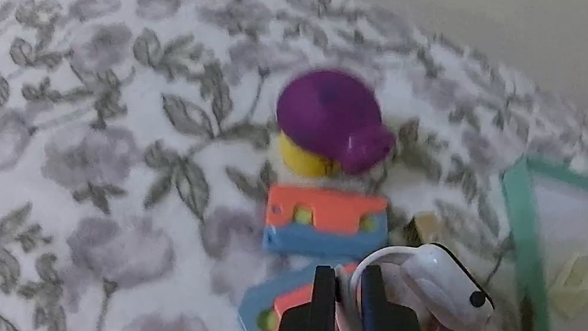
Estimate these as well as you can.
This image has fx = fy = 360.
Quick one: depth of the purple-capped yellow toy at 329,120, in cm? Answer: 19.1
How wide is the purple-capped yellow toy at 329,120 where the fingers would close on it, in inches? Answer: 2.3
